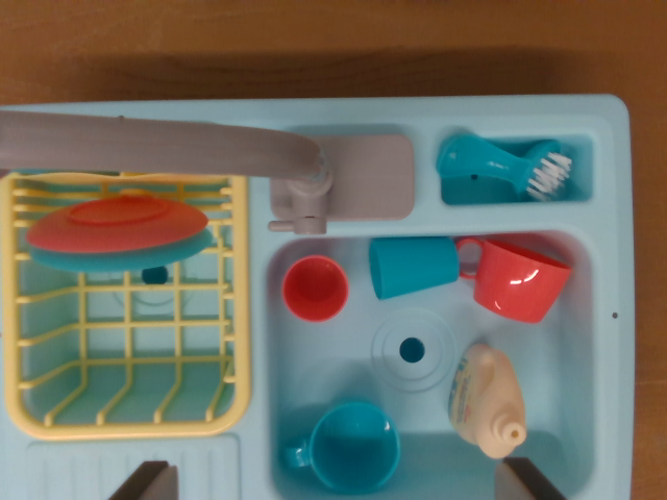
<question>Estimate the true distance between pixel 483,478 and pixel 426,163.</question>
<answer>roughly 20.6 centimeters</answer>
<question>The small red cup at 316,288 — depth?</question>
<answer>roughly 43.9 centimeters</answer>
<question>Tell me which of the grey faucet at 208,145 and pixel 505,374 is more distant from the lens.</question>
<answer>pixel 505,374</answer>
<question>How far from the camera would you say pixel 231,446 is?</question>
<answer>roughly 38.0 centimeters</answer>
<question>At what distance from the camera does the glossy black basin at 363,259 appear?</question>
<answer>The camera can't see the glossy black basin from here.</answer>
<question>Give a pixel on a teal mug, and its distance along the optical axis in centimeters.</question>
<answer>352,446, 44.1 centimeters</answer>
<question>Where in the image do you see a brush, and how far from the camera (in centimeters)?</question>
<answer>511,168, 39.0 centimeters</answer>
